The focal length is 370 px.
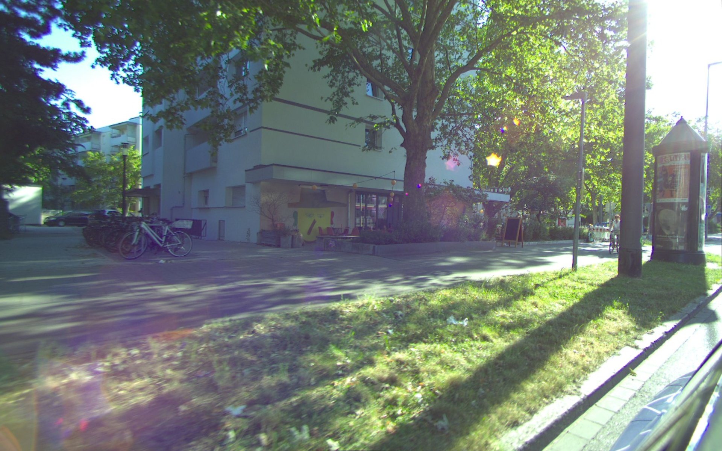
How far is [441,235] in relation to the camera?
43.2 ft

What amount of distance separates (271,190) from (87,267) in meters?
9.77

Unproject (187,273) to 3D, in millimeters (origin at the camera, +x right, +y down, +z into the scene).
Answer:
(-3076, 914, 6797)

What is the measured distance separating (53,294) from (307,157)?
44.0 ft

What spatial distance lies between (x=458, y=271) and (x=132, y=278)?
643cm

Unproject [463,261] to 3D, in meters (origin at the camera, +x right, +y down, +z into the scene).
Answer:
(2.93, 1.06, 10.21)

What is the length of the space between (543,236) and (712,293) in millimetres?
14442

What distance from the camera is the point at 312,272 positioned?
7.44 meters

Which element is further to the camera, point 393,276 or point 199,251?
point 199,251

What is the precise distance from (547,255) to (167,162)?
839 inches

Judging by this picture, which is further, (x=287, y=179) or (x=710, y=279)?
(x=287, y=179)

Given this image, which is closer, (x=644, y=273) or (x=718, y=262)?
(x=644, y=273)

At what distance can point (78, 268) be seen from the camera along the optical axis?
6899 mm

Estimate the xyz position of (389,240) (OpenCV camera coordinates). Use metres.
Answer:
(1.06, 0.59, 11.74)

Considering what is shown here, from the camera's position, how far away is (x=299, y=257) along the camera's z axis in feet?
31.9

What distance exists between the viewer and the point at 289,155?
56.1ft

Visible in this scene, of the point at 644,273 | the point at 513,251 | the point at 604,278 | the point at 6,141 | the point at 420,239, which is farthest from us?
the point at 6,141

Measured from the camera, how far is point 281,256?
382 inches

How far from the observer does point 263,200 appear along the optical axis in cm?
1432

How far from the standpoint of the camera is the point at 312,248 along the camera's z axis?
13.0m

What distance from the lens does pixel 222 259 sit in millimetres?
8807

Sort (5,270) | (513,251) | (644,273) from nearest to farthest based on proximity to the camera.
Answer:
(5,270), (644,273), (513,251)

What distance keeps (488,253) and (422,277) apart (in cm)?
604
